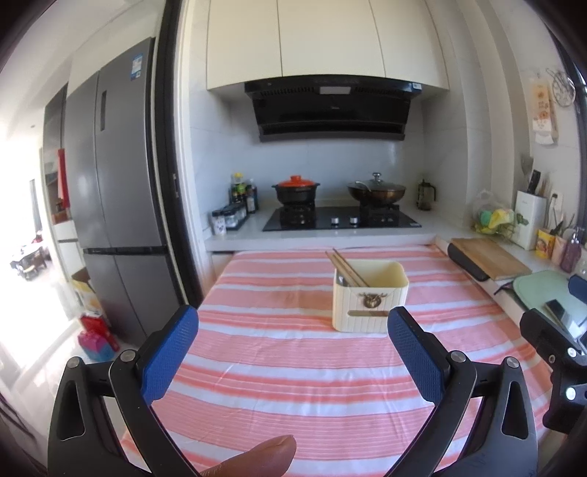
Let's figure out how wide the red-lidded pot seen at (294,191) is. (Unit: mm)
Approximately 197 millimeters.
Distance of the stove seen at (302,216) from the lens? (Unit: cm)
Approximately 112.0 centimeters.
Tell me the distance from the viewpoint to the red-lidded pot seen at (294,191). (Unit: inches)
Approximately 42.3 inches.
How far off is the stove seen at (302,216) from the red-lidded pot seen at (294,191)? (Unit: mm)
Approximately 132 millimeters.
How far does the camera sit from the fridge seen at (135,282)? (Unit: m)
Approximately 1.012 meters.
